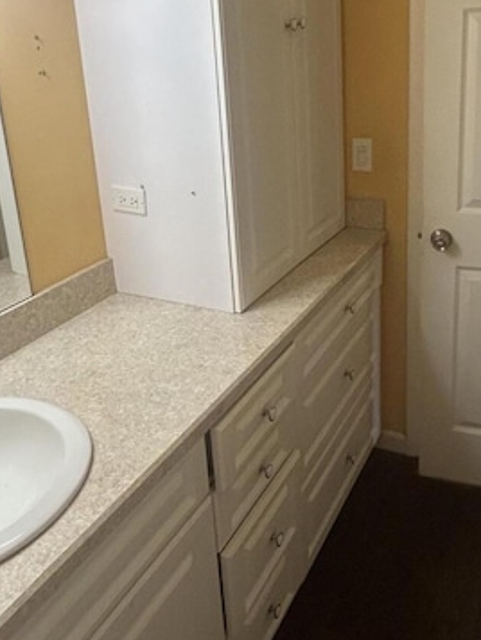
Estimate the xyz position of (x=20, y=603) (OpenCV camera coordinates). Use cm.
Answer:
(-28, 34, 85)

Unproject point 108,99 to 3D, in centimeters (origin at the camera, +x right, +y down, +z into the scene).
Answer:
(-34, -58, 147)

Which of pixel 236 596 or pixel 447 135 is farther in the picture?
pixel 447 135

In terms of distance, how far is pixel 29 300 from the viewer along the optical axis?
4.77 feet

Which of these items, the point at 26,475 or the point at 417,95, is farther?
the point at 417,95

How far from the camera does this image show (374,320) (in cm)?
213

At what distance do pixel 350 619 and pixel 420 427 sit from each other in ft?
2.32

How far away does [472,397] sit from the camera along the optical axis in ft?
7.03

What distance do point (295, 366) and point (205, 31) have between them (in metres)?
0.84

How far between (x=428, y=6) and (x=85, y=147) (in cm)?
110

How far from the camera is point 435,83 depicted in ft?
5.78

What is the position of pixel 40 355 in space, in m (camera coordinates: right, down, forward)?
(-0.46, 0.06, 1.41)

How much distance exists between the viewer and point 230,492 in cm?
134

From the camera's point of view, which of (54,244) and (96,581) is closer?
(96,581)

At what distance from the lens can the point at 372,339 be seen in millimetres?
2155

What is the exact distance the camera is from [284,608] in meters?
1.75

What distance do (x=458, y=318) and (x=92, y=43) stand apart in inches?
56.6

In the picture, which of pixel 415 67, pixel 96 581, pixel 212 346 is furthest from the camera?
pixel 415 67

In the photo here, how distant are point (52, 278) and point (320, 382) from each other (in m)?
0.77

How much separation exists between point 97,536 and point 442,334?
147 cm

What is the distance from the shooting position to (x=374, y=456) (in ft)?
7.93

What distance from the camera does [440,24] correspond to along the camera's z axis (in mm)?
1676

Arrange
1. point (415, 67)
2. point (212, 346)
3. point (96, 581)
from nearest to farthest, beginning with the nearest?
point (96, 581) < point (212, 346) < point (415, 67)
